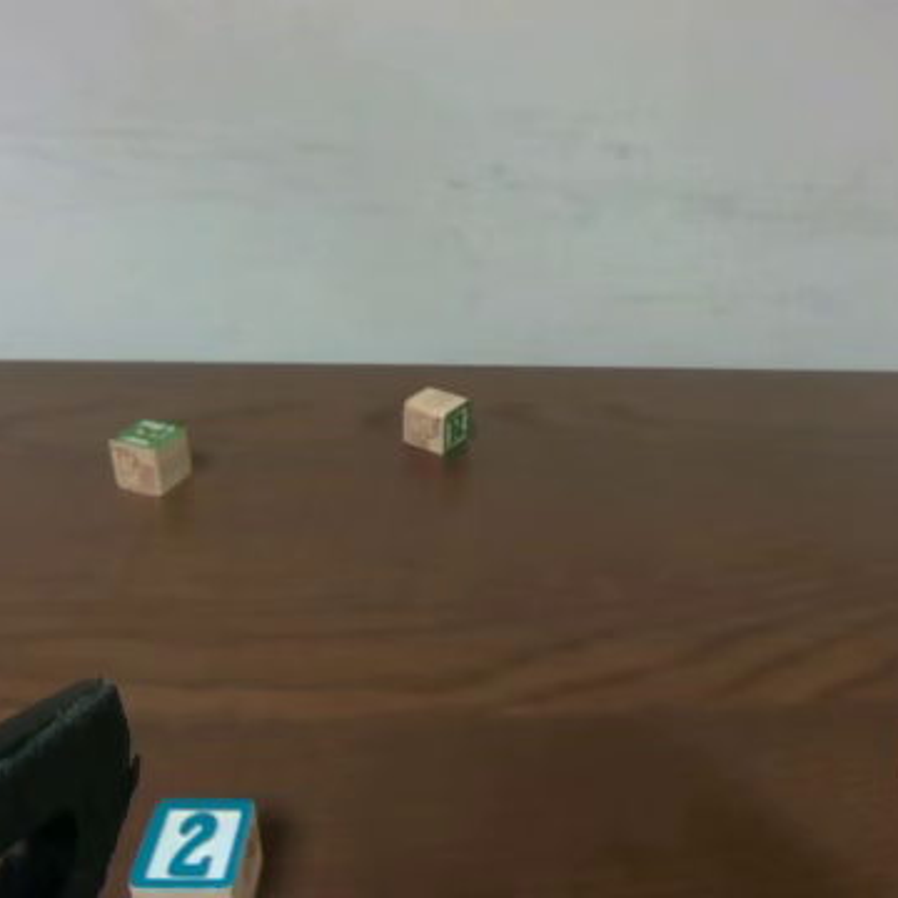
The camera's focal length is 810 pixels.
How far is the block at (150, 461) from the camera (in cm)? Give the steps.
Physical span ≈ 4.1 cm
Endpoints: (150, 420), (150, 495)
Apparent span = 495 − 420 = 75 px
Depth = focal length × physical span / apparent span = 810 × 4.1 / 75 = 44.3 cm
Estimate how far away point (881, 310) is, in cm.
68.4
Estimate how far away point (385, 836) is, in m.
0.28
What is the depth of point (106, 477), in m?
0.46
